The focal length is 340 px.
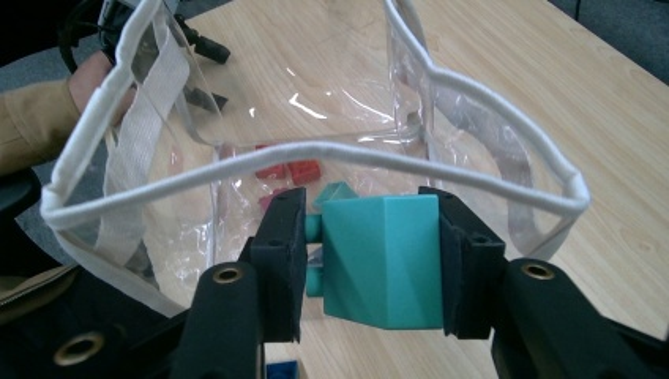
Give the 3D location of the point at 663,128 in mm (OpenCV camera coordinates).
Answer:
(362, -67, 375)

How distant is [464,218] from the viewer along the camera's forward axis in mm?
82

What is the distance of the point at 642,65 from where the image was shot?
4.015 feet

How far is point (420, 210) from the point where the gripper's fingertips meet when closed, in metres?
0.030

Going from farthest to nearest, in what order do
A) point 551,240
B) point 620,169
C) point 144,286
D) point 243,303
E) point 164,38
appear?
point 620,169 → point 164,38 → point 144,286 → point 551,240 → point 243,303

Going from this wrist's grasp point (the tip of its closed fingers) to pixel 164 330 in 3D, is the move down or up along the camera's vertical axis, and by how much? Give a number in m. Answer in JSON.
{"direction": "down", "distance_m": 0.019}

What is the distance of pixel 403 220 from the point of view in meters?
0.085

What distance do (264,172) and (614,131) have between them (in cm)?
38.8

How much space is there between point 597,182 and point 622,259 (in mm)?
81

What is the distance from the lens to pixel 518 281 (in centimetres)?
6.5

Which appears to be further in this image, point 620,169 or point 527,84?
point 527,84

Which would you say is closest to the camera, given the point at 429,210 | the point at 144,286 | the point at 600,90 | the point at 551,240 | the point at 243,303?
the point at 243,303

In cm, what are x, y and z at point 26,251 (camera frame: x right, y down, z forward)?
(-40.0, 8.1, 44.3)

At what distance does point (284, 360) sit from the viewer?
29.6 centimetres

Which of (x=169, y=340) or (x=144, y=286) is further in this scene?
(x=144, y=286)

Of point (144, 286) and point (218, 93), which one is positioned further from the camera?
point (218, 93)

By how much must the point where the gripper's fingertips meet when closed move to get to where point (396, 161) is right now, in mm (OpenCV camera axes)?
(17, -18, 30)

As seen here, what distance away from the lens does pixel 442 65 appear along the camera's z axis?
1.421ft

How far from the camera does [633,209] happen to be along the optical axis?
13.28 inches

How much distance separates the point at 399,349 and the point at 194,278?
20.2 centimetres

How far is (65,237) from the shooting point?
0.474 feet

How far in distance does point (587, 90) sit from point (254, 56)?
0.416 m

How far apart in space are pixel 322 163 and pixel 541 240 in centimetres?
25.0

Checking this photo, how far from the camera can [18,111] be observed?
0.370 m

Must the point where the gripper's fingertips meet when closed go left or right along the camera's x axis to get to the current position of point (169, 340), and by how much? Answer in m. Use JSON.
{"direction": "left", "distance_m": 0.039}

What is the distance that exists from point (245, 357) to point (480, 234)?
5.4cm

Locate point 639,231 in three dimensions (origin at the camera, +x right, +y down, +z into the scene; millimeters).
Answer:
(294, 40, 327)
